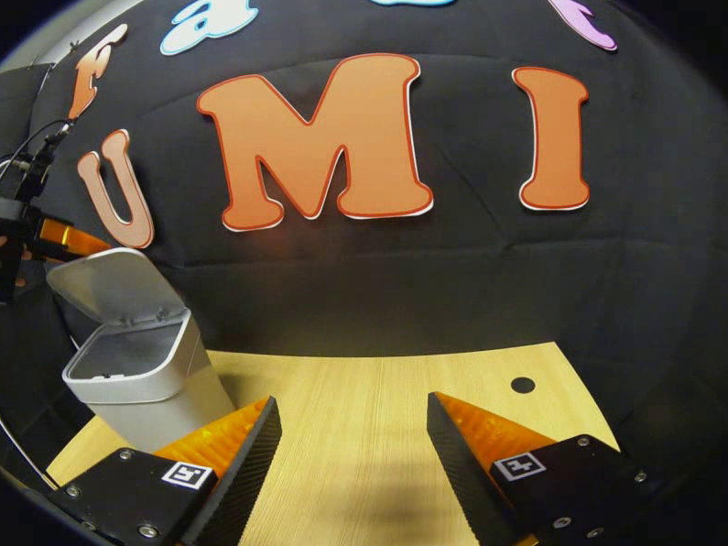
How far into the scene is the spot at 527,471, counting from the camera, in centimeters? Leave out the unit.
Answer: 5.7
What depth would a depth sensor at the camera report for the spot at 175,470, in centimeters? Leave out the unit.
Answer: 5.6
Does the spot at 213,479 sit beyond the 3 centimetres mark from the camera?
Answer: Yes.
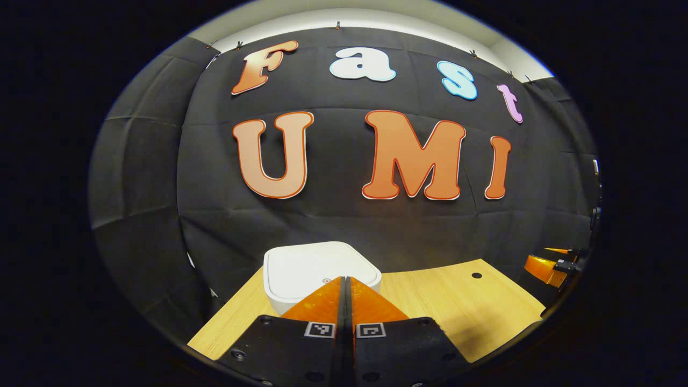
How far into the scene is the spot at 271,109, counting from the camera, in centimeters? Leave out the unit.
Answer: 47.7
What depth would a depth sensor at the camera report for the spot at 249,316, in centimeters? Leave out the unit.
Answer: 37.9
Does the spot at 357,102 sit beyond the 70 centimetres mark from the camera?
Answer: No.
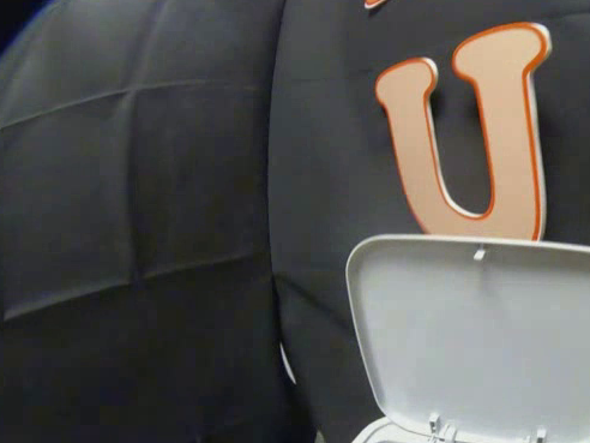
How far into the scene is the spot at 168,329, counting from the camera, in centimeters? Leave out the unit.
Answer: 76.7
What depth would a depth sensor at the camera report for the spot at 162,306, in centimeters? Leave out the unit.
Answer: 76.2
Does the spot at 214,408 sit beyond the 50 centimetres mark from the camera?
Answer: Yes.
